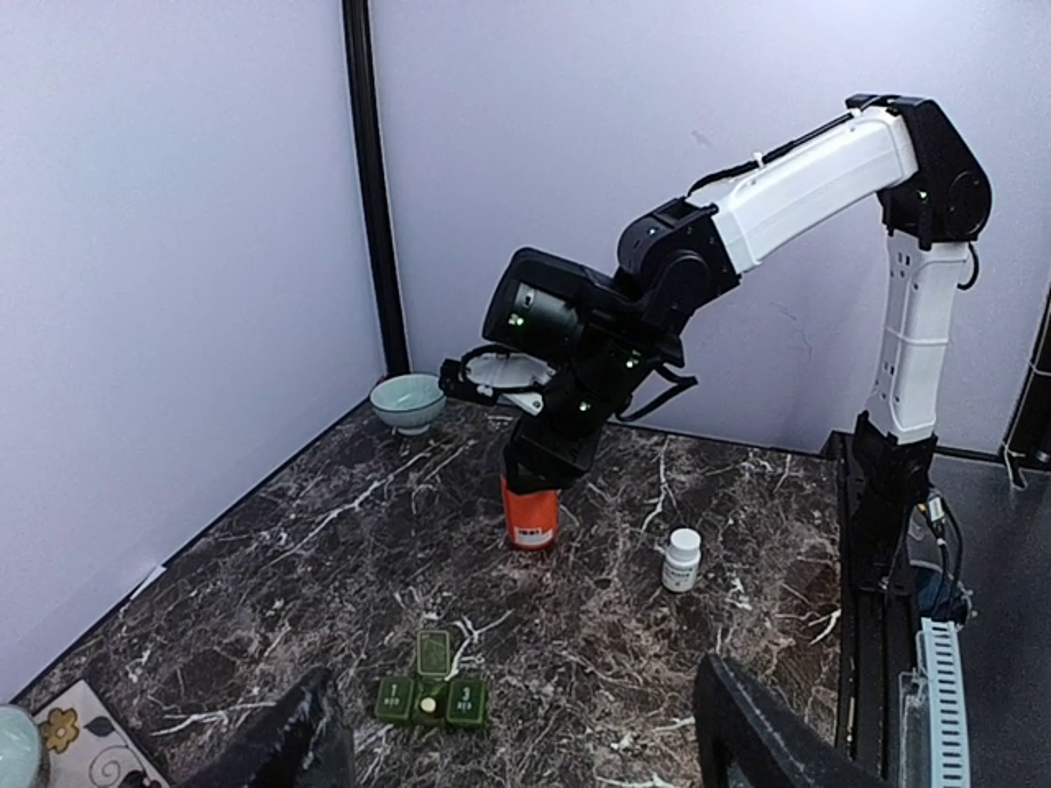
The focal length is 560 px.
<question>I'm curious how wide the white bowl at (406, 401) is.
Options: 5 centimeters | 49 centimeters | 10 centimeters | 23 centimeters</question>
<answer>10 centimeters</answer>
<question>I'd like the distance from the camera to the floral tile at (92, 754).
Options: 33 centimeters | 48 centimeters | 69 centimeters</question>
<answer>33 centimeters</answer>
<question>Out of the bottle at (683, 545) and the white bowl at (406, 401), which one is the farther away?
Options: the bottle | the white bowl</question>
<answer>the white bowl</answer>
